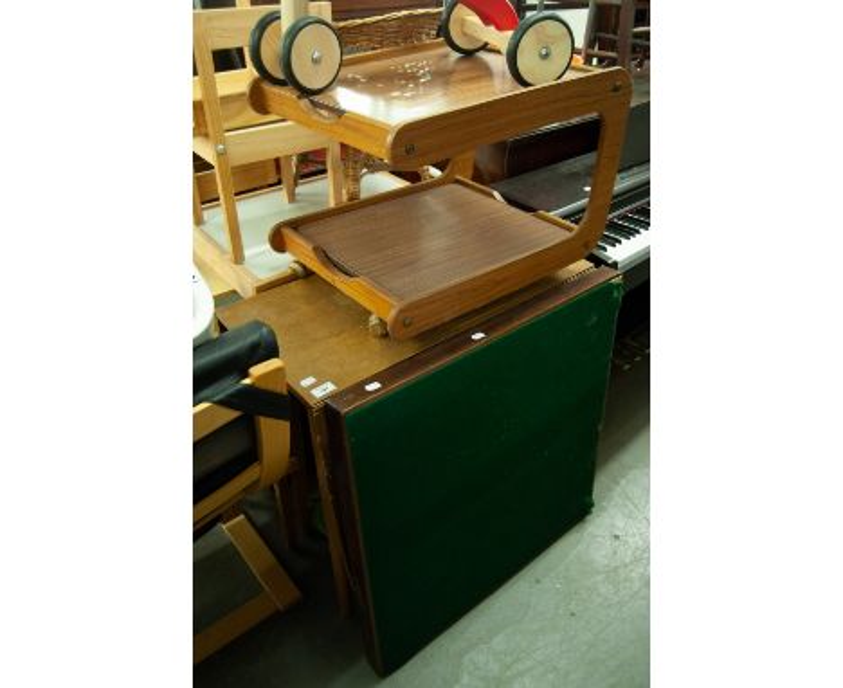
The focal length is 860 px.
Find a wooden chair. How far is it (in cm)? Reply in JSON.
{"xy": [240, 474], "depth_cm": 156.5}
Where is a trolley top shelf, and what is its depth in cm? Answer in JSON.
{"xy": [440, 101], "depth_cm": 155.0}
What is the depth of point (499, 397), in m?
1.81
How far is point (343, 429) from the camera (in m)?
1.54
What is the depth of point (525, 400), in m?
1.88
